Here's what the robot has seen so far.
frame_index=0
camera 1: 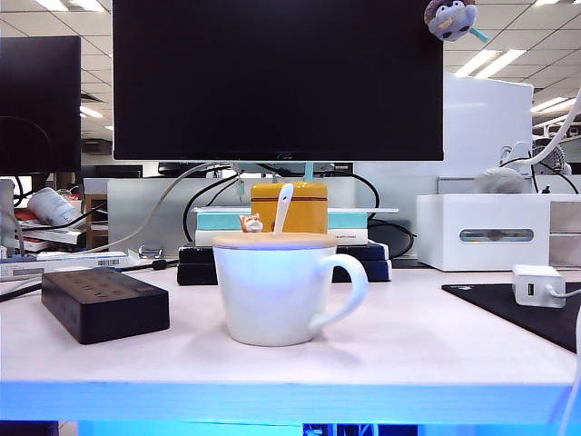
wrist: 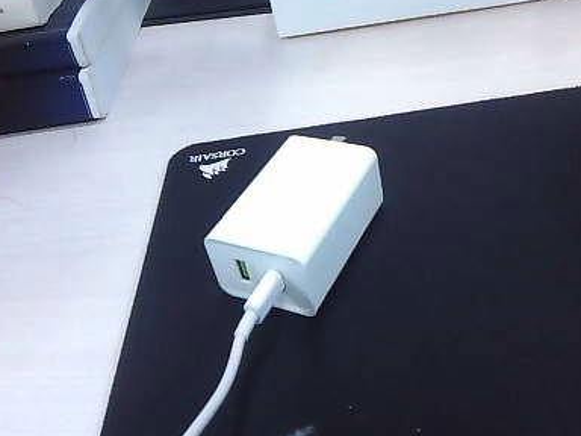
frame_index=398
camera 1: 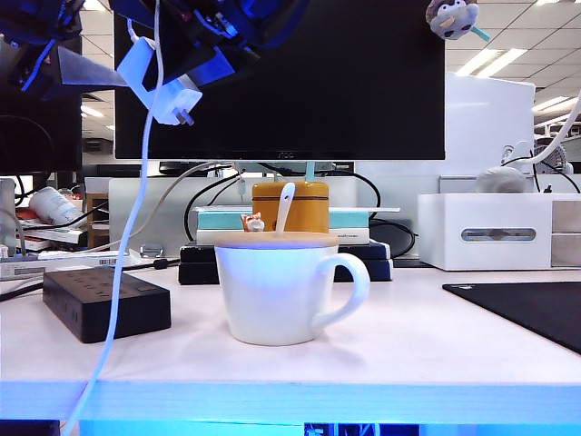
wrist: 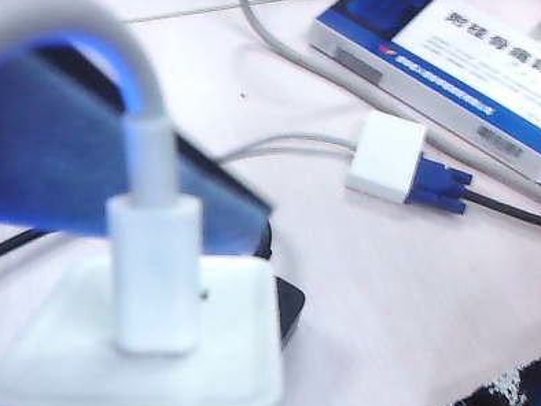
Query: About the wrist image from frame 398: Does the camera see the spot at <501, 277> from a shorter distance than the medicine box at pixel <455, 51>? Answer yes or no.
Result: yes
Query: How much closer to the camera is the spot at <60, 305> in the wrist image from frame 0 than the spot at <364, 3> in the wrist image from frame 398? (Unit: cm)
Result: 18.1
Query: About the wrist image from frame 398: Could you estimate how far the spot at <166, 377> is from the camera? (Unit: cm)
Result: 7.0
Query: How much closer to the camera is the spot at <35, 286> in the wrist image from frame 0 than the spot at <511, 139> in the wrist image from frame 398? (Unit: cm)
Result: 11.2
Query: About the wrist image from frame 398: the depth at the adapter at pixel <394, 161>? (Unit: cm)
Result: 41.5
